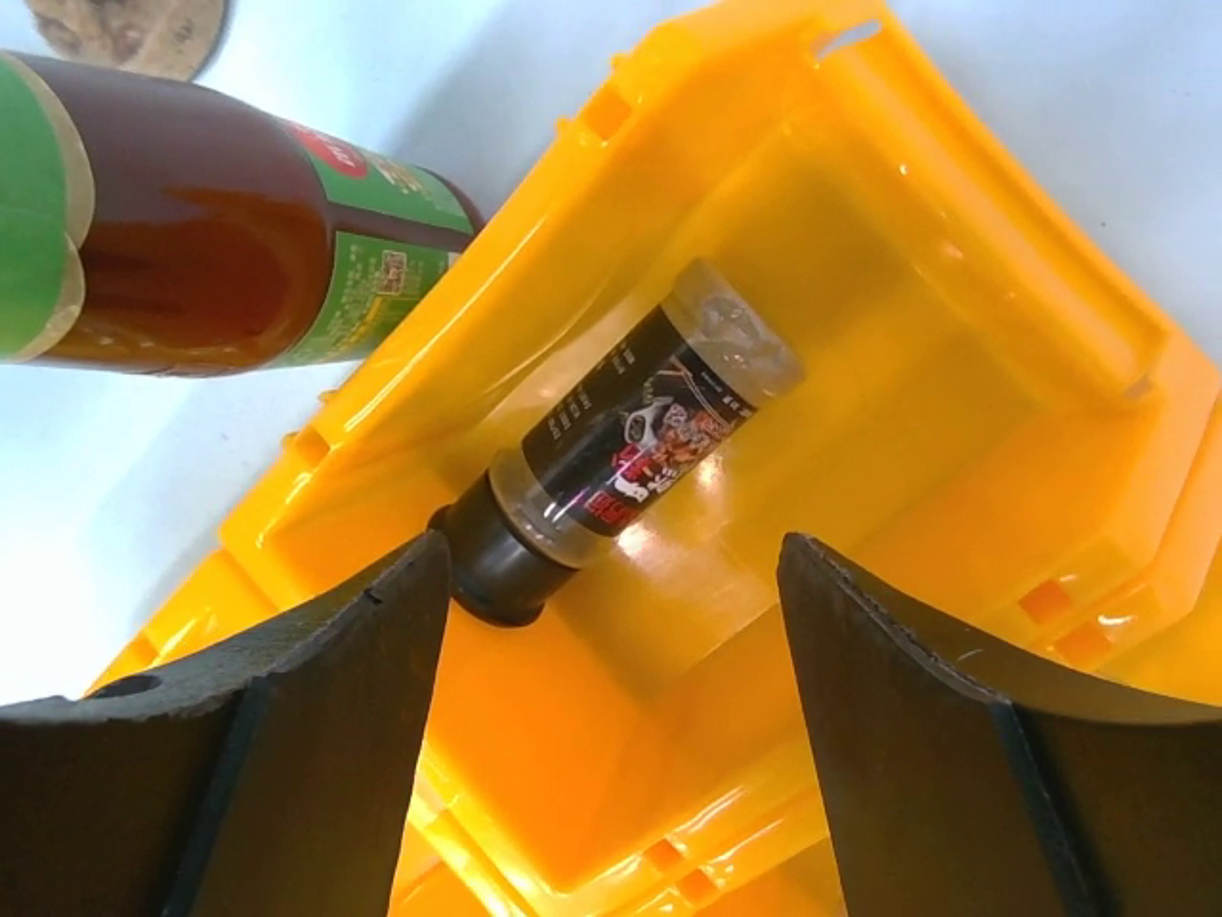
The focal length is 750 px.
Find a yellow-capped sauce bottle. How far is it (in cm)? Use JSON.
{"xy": [188, 234], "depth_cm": 11.3}
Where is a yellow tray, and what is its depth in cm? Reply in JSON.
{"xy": [999, 434], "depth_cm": 18.9}
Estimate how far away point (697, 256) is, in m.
0.187
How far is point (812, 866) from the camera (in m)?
0.215
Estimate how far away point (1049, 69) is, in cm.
17.7
